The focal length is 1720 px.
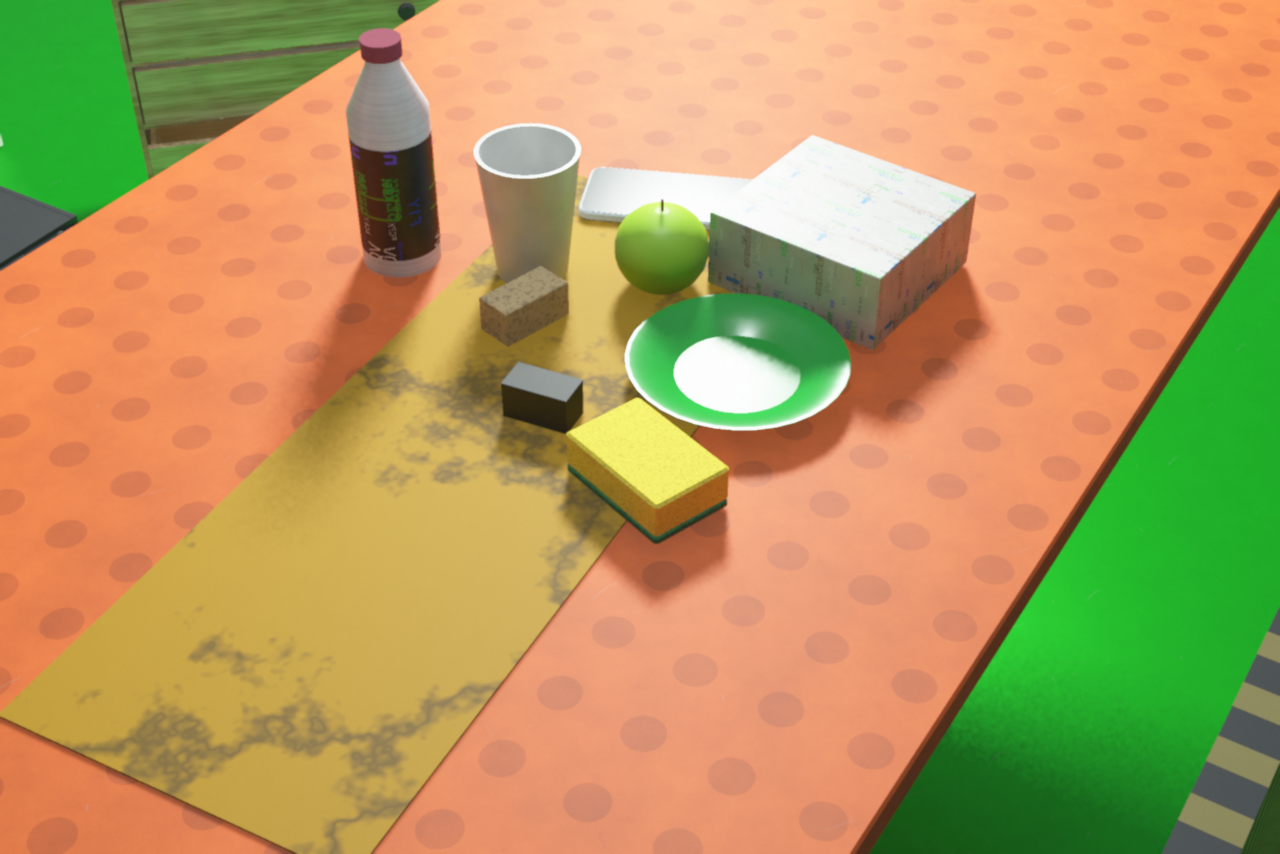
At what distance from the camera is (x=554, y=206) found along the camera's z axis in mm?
1261

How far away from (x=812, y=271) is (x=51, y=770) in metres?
0.618

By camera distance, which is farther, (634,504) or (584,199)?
(584,199)

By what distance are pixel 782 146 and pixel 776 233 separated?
9.77 inches

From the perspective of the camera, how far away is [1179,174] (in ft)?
4.738

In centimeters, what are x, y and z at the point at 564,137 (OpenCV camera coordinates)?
(-5.7, -21.7, 128.5)

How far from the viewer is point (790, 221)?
4.154ft

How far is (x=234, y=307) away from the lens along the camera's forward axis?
4.246ft

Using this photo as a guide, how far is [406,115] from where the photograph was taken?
1246 mm

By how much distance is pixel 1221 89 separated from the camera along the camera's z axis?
155.9 cm

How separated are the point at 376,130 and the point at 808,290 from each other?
33.5cm

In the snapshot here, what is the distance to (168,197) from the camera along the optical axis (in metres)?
1.415

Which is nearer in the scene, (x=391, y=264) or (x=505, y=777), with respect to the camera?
(x=505, y=777)

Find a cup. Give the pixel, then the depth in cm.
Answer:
[529,202], 125.0 cm

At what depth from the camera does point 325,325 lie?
1277mm

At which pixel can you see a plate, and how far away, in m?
(738,361), 1.233 m

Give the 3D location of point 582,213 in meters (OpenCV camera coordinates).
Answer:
(-0.046, -0.172, 1.383)

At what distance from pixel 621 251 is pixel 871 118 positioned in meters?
0.355

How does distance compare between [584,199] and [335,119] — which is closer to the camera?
[584,199]
